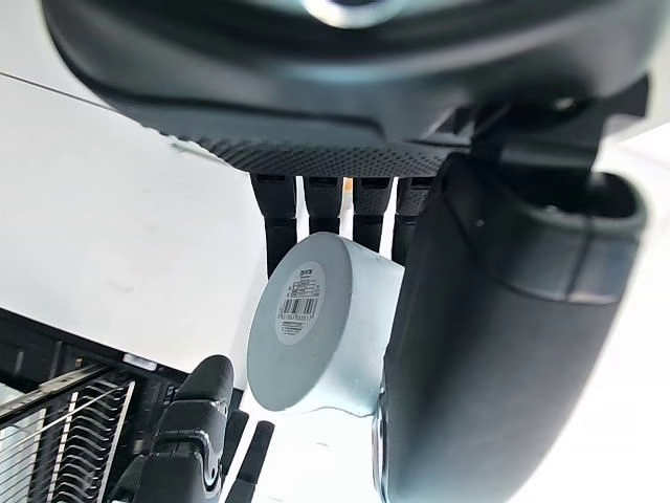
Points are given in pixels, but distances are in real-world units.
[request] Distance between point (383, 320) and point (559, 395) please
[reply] approximately 5.6 cm
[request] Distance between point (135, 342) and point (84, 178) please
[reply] approximately 31.0 cm
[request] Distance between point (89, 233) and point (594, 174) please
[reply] approximately 72.9 cm
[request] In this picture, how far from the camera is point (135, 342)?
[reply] approximately 58.2 cm
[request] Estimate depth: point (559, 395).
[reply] approximately 5.4 cm
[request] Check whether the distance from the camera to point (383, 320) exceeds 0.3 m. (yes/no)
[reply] no
